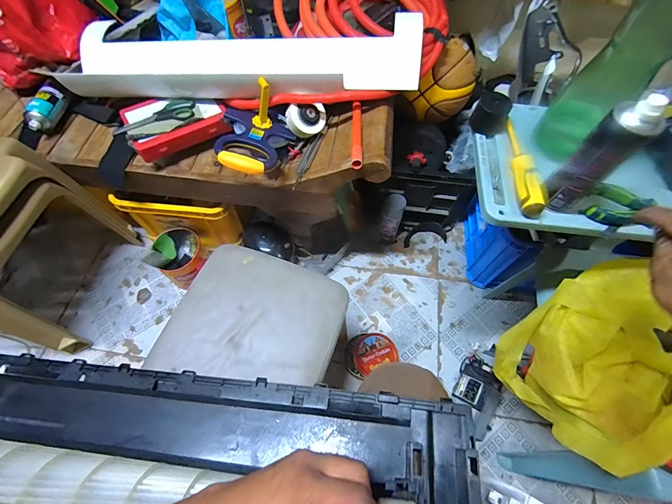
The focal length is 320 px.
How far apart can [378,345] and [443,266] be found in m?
0.38

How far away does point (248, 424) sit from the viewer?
1.462 feet

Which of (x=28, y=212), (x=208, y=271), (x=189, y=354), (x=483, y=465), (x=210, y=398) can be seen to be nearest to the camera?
(x=210, y=398)

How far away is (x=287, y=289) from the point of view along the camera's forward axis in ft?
2.02

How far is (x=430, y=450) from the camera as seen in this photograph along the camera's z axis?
16.47 inches

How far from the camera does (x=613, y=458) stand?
1.551 feet

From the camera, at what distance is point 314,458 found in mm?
291

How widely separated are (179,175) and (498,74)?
1.07 metres

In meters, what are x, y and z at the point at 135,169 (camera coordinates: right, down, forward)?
(-0.519, -0.213, 0.840)

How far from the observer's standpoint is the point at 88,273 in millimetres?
1141

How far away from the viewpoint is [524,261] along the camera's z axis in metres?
0.87

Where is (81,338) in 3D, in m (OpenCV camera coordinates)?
(-0.774, 0.264, 0.983)

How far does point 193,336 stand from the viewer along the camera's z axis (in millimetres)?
567

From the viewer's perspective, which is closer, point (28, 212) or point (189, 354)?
point (189, 354)

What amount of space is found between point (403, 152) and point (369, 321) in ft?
1.75

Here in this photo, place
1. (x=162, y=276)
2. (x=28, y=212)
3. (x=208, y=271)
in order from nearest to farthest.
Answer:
(x=208, y=271) → (x=28, y=212) → (x=162, y=276)

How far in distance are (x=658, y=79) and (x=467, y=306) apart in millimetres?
1014

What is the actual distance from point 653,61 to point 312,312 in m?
0.58

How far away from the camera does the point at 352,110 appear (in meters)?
0.79

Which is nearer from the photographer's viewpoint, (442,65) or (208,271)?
(208,271)

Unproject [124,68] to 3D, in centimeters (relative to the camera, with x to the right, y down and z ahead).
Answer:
(-54.3, -47.1, 83.3)

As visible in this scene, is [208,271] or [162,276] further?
[162,276]

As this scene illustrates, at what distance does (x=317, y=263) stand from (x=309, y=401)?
2.282 ft
